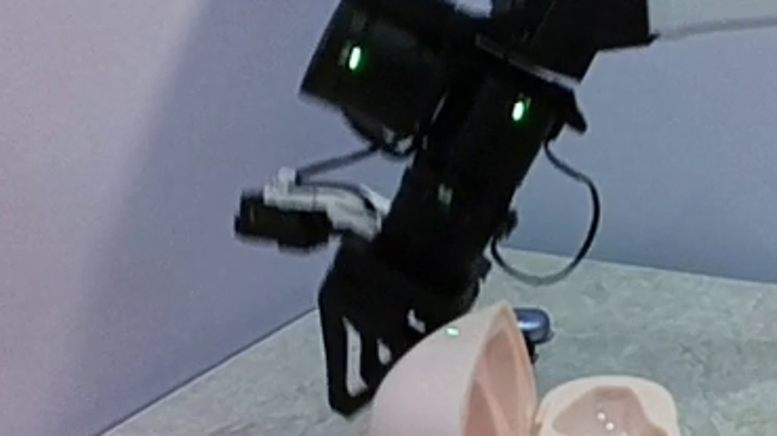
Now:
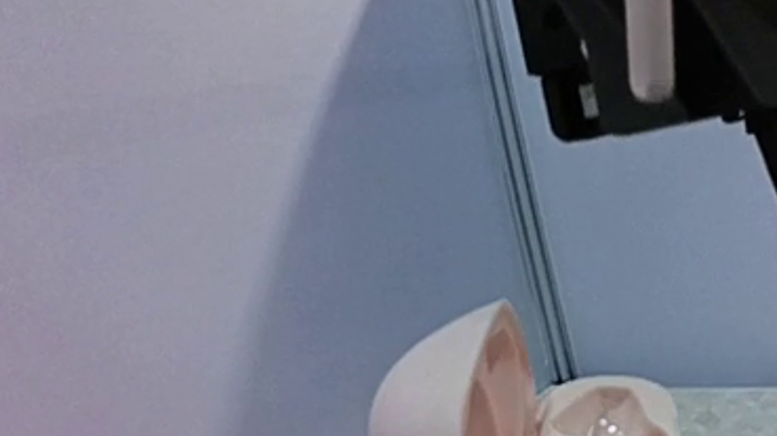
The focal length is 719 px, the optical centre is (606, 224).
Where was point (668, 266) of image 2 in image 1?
hidden
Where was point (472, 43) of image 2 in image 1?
out of view
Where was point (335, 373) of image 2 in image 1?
[221, 198]
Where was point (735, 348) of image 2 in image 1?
[633, 226]
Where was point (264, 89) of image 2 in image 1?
out of view
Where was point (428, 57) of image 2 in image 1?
out of view
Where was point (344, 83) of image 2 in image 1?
out of view
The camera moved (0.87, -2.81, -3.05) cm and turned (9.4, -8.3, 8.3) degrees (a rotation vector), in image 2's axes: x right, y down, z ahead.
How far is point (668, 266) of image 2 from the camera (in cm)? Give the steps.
Same point in image 1: hidden, so can't triangulate
Depth by eye ≈ 103.2 cm
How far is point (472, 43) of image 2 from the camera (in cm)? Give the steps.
Same point in image 1: out of view, so can't triangulate
Depth by eye ≈ 105.9 cm
